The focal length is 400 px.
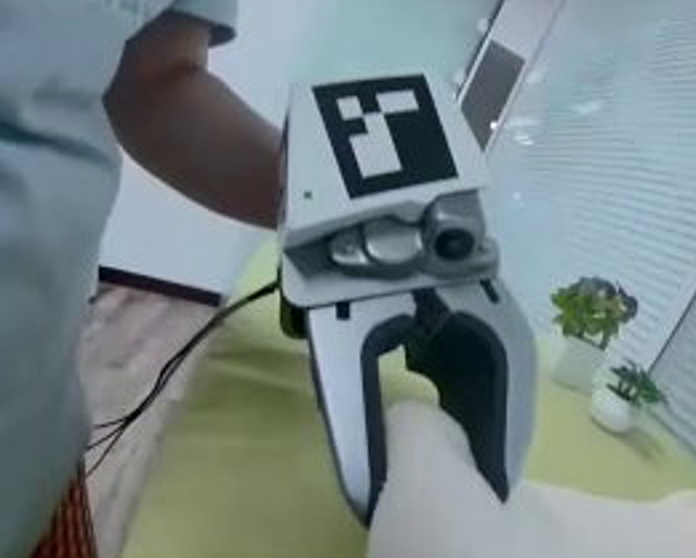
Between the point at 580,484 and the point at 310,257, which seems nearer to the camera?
the point at 310,257

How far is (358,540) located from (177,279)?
8.199ft

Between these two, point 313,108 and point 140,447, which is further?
point 140,447

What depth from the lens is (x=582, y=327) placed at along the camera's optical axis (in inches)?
18.64

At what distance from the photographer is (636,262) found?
651 mm

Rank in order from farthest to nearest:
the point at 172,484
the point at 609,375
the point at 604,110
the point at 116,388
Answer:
the point at 116,388 → the point at 604,110 → the point at 609,375 → the point at 172,484

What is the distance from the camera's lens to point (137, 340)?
6.228ft

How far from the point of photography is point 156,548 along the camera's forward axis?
117 millimetres

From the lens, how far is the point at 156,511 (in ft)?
0.440

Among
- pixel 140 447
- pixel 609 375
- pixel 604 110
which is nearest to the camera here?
pixel 609 375

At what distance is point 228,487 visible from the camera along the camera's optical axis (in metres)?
0.158

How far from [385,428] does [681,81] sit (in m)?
0.982

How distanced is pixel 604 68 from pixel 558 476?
3.836 feet

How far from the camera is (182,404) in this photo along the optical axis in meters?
0.209

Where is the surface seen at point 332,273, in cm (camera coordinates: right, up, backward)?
(-0.7, 0.2, -18.2)

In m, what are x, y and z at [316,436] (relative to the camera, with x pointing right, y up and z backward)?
(-0.020, -0.085, -0.214)

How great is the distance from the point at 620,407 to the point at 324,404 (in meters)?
0.364

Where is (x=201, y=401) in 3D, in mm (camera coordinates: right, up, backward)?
(-83, -63, -215)

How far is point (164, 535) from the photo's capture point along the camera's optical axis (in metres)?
0.124

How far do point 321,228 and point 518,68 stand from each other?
102.14 inches

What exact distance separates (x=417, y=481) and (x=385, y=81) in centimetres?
16.6

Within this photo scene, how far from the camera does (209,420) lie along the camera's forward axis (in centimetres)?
20.1

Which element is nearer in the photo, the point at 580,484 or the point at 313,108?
the point at 313,108
